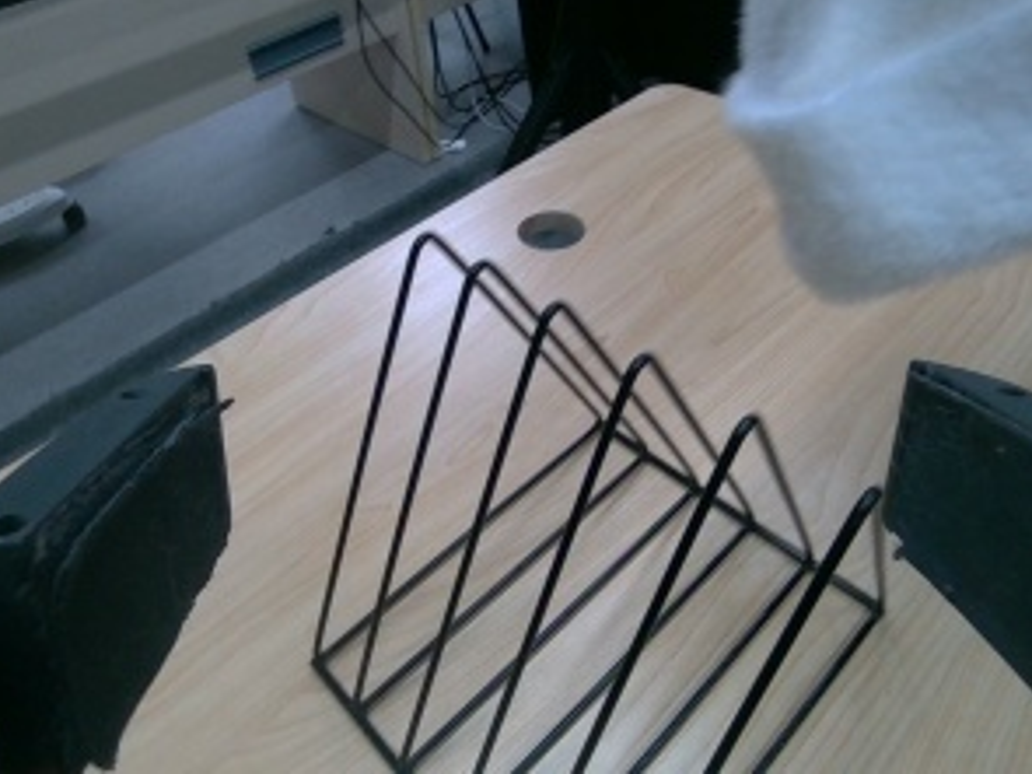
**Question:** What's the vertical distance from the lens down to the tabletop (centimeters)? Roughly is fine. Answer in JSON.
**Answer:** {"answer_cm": 32}

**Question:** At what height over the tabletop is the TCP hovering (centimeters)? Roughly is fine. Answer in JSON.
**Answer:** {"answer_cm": 23}

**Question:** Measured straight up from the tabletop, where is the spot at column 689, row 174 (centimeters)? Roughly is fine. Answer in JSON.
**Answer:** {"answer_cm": 0}

